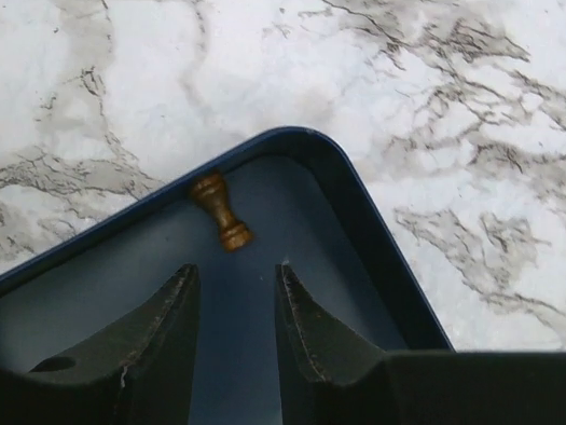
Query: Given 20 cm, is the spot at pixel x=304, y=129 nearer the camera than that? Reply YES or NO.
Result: YES
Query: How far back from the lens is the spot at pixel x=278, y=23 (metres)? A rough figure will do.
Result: 0.21 m
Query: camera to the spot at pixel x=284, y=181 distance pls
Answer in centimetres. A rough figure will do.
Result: 21 cm
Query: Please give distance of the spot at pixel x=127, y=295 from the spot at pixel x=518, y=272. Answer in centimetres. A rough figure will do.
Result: 18 cm
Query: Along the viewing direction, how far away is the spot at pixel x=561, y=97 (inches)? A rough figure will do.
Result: 9 in
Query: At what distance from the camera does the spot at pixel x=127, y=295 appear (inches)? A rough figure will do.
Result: 8 in
